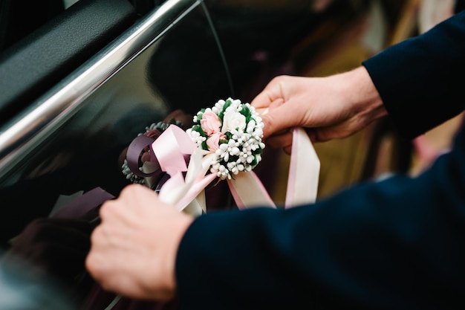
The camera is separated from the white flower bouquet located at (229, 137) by 58 cm.
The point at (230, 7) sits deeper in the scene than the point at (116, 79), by 11 cm.
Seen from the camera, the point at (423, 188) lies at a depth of 44 cm.
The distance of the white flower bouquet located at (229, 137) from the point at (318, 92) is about 13 cm.
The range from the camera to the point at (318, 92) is 67 cm.
